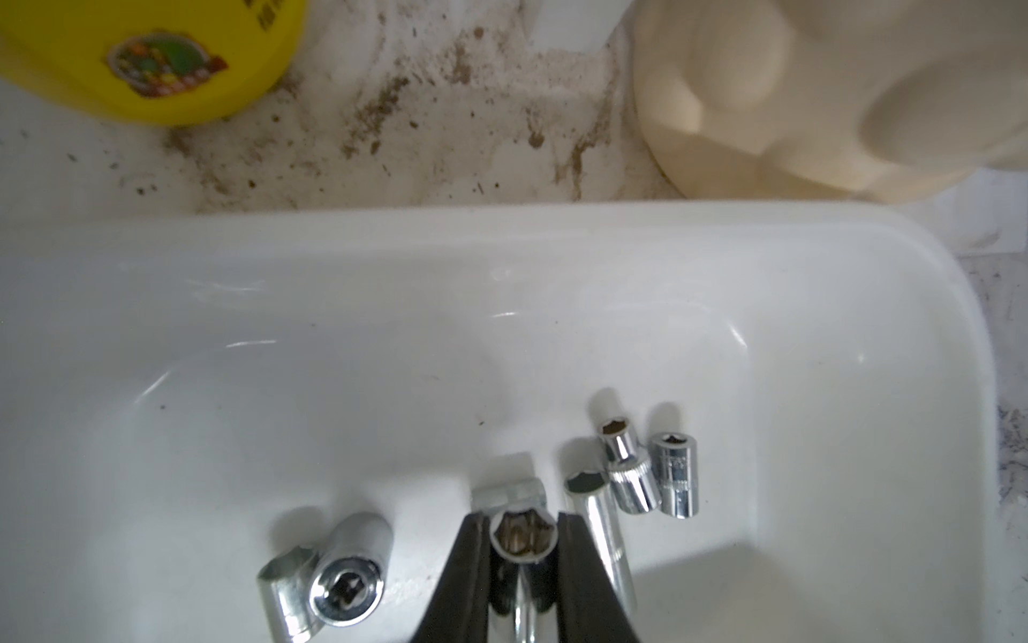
- Not the length, the width: how wide is the short socket located at x=672, y=447? [m] Just the number.
= 0.015
